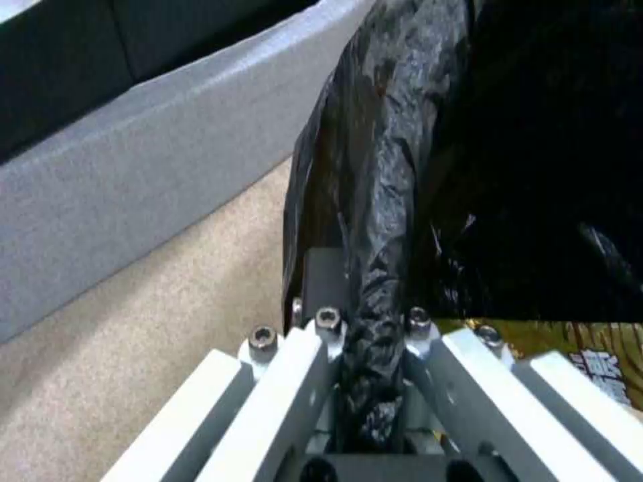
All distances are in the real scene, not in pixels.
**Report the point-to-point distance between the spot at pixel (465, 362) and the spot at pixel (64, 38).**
around 42.0 cm

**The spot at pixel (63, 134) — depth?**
around 36.5 cm

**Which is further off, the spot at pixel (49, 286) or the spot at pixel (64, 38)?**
the spot at pixel (49, 286)

